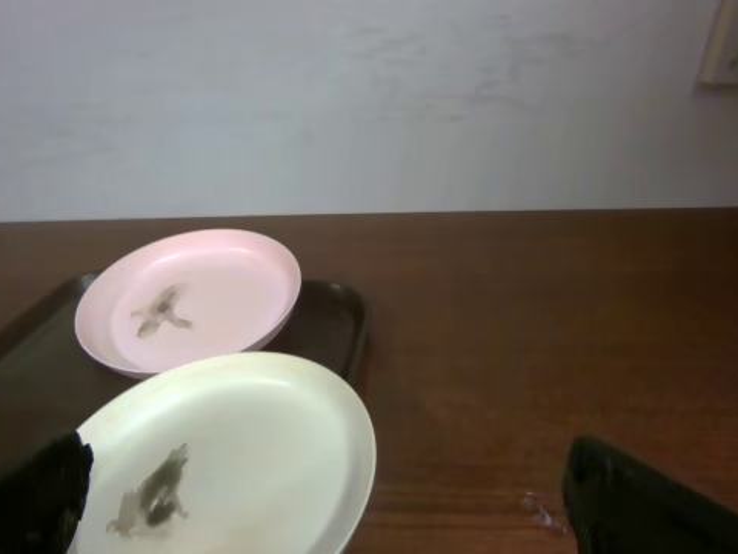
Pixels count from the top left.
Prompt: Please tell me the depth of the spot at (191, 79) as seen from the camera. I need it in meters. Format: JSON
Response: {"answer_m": 0.544}

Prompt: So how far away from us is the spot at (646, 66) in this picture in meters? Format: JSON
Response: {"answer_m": 0.537}

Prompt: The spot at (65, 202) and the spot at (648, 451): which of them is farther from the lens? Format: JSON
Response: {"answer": "spot at (65, 202)"}

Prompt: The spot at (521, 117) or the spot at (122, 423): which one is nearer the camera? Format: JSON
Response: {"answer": "spot at (122, 423)"}

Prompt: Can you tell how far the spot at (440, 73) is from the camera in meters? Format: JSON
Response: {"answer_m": 0.542}

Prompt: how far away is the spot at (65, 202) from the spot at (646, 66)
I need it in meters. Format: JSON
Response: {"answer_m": 0.697}

